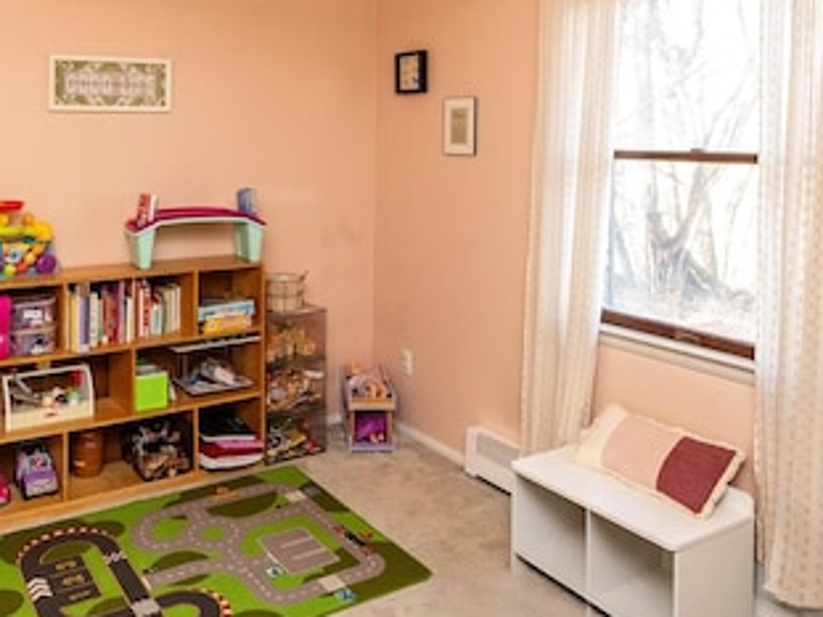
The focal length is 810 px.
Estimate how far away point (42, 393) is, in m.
3.387
